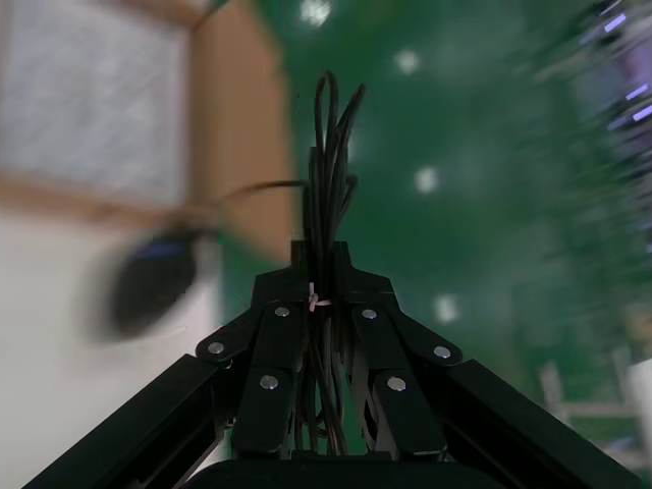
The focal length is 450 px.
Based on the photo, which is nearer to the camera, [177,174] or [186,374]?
[186,374]

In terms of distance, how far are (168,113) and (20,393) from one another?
0.926ft

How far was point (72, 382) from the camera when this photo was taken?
1.086 feet

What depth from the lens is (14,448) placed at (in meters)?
0.297

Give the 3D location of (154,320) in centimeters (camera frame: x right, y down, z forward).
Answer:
(-15.3, 6.7, 38.3)

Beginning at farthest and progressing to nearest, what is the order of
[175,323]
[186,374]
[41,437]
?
1. [175,323]
2. [41,437]
3. [186,374]

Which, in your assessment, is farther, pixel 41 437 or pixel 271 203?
pixel 271 203

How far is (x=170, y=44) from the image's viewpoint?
18.04 inches

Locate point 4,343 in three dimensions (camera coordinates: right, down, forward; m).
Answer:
(-0.237, 0.073, 0.308)

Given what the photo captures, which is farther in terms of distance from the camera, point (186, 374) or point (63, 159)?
point (63, 159)

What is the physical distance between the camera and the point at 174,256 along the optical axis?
409 mm

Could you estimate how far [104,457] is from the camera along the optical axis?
2.73 inches

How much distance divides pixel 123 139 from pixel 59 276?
0.140m

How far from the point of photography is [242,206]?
0.456 metres

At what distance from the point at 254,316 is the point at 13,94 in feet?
1.210

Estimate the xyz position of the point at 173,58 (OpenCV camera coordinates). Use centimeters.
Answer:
(-16.0, -19.5, 45.7)

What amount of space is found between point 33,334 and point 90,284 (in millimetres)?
56

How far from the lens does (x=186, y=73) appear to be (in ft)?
1.518

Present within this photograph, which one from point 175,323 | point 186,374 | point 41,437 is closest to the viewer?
point 186,374

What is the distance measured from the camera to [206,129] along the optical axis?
0.429 meters

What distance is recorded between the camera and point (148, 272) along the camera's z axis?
15.34 inches

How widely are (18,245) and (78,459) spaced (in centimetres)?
33.0

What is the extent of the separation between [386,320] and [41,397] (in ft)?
1.050
